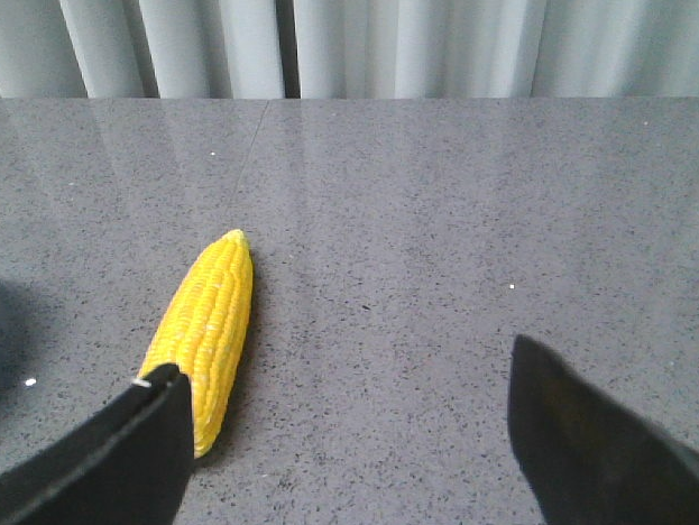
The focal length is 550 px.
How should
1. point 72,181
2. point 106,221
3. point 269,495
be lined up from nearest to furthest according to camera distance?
point 269,495
point 106,221
point 72,181

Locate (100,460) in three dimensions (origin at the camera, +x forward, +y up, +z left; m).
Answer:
(0.079, -0.028, 0.035)

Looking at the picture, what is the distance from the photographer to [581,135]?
570 millimetres

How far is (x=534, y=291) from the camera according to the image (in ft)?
1.277

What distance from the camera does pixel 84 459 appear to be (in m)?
0.078

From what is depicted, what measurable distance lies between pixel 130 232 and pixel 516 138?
383 mm

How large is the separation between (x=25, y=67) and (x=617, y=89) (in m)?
0.705

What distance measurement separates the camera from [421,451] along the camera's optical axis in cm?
29.5

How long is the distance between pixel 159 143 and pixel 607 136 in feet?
1.511

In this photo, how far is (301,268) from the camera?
16.24 inches

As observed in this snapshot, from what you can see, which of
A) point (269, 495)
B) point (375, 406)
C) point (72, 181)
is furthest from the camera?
point (72, 181)

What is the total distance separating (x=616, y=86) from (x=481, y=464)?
0.528m

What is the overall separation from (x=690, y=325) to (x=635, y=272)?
5.5cm

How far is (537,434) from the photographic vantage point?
0.342 feet

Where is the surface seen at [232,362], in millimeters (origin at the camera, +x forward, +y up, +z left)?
(309, -56, 65)

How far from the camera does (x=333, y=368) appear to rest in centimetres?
33.9

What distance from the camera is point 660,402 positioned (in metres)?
0.318

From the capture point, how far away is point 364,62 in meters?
0.657

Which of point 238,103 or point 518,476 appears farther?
point 238,103

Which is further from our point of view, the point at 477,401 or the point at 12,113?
the point at 12,113

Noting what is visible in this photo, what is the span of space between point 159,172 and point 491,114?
0.358 meters

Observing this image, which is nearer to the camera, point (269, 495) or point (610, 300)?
point (269, 495)

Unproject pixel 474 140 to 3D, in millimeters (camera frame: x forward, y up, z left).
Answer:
(565, 125, -127)
